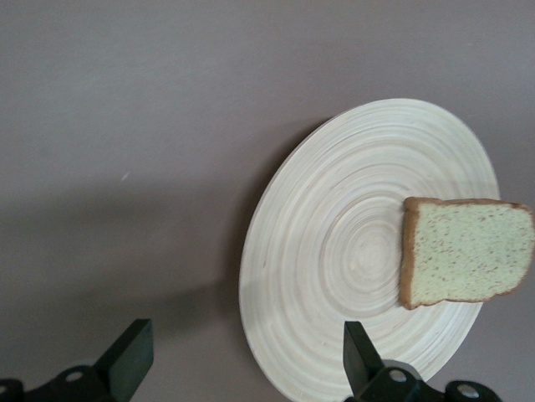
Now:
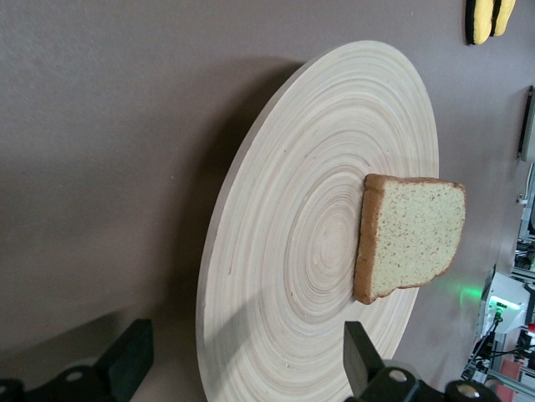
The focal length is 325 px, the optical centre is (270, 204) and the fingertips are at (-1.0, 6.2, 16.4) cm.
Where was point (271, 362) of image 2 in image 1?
[307, 336]
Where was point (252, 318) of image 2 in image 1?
[288, 300]
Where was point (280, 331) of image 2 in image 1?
[316, 315]
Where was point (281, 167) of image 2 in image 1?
[306, 197]
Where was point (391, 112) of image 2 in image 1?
[427, 146]
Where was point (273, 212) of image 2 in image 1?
[303, 228]
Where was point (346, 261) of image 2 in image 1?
[389, 270]
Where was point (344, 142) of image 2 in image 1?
[375, 174]
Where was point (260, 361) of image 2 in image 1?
[296, 332]
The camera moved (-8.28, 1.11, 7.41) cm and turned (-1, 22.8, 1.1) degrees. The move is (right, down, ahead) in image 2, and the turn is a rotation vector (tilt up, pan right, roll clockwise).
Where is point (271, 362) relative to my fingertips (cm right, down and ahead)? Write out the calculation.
In image 1: (307, 336)
Lens distortion: small
Corrected for the turn = (307, 336) rotated by (1, -22.8, -1.1) degrees = (178, 334)
Shift in x = 178 - 271 = -93 px
Pixels from centre = 178 - 270 = -92 px
Depth = (focal length * move right - pixels from centre * move ahead) / shift = (325 * (-8.28) - (-92) * 7.41) / (-93) = (-2691 - (-681.72)) / (-93) = -2009.28 / (-93) = 21.6 cm
Right of the camera = (x - centre x) * depth / focal length = (271 - 270) * 21.6 / 325 = 0.1 cm
Down from the camera = (y - centre y) * depth / focal length = (362 - 204) * 21.6 / 325 = 10.5 cm
From the fingertips = (right, down, depth) - fingertips = (0.1, 10.5, 21.6) - (-1.0, 6.2, 16.4) = (1.1, 4.3, 5.2) cm
Would closing now pinch that exact spot? no
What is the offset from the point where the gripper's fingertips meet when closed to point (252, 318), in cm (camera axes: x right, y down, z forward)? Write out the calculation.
In image 1: (288, 300)
Lens distortion: small
Corrected for the turn = (288, 300) rotated by (1, -22.8, -1.1) degrees = (156, 300)
Shift in x = 156 - 252 = -96 px
Pixels from centre = 156 - 270 = -114 px
Depth = (focal length * move right - pixels from centre * move ahead) / shift = (325 * (-8.28) - (-114) * 7.41) / (-96) = (-2691 - (-844.74)) / (-96) = -1846.26 / (-96) = 19.2 cm
Right of the camera = (x - centre x) * depth / focal length = (252 - 270) * 19.2 / 325 = -1.1 cm
Down from the camera = (y - centre y) * depth / focal length = (318 - 204) * 19.2 / 325 = 6.7 cm
From the fingertips = (right, down, depth) - fingertips = (-1.1, 6.7, 19.2) - (-1.0, 6.2, 16.4) = (-0.1, 0.5, 2.8) cm
Would closing now pinch that exact spot? no
